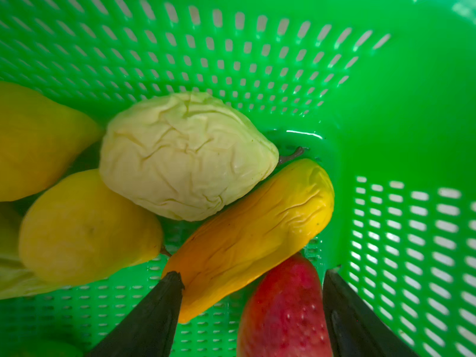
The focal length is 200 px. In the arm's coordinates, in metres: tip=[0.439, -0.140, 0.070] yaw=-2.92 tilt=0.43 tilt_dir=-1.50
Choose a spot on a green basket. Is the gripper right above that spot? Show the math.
Green basket: at (424, 123)
Where the gripper would land: (246, 270)
Error right in the picture ≈ 0.083 m
Error up in the picture ≈ 0.071 m
Picture right, in the arm's axes = (cos(yaw), sin(yaw)) = (cos(-2.92), sin(-2.92)) = (-0.976, -0.220)
Picture up, in the arm's axes = (-sin(yaw), cos(yaw)) = (0.220, -0.976)
Move = error right × picture right + error up × picture up = 0.083 × (-0.976, -0.220) + 0.071 × (0.220, -0.976) = (-0.065, -0.088) m
Target = tip + move = (0.439, -0.140) + (-0.065, -0.088) = (0.374, -0.228) m
Length of the move = √((-0.065)² + (-0.088)²) = 0.109 m
Lined up (within 0.02 m)? 0.109 ≥ 0.02, so no
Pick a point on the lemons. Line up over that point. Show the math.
Lemons: at (84, 226)
Where the gripper would land: (246, 270)
Error right in the picture ≈ -0.076 m
Error up in the picture ≈ 0.027 m
Picture right, in the arm's axes = (cos(yaw), sin(yaw)) = (cos(-2.92), sin(-2.92)) = (-0.976, -0.220)
Picture up, in the arm's axes = (-sin(yaw), cos(yaw)) = (0.220, -0.976)
Move = error right × picture right + error up × picture up = -0.076 × (-0.976, -0.220) + 0.027 × (0.220, -0.976) = (0.080, -0.010) m
Target = tip + move = (0.439, -0.140) + (0.080, -0.010) = (0.519, -0.150) m
Length of the move = √(0.080² + (-0.010)²) = 0.081 m
Lined up before moving (within 0.02 m)? 0.081 ≥ 0.02, so no
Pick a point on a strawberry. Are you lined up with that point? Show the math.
Strawberry: at (283, 309)
Where the gripper would land: (246, 270)
Error right in the picture ≈ 0.022 m
Error up in the picture ≈ -0.028 m
Picture right, in the arm's axes = (cos(yaw), sin(yaw)) = (cos(-2.92), sin(-2.92)) = (-0.976, -0.220)
Picture up, in the arm's axes = (-sin(yaw), cos(yaw)) = (0.220, -0.976)
Move = error right × picture right + error up × picture up = 0.022 × (-0.976, -0.220) + (-0.028) × (0.220, -0.976) = (-0.028, 0.022) m
Target = tip + move = (0.439, -0.140) + (-0.028, 0.022) = (0.411, -0.118) m
Length of the move = √((-0.028)² + 0.022²) = 0.036 m
Lined up (within 0.02 m)? 0.036 ≥ 0.02, so no
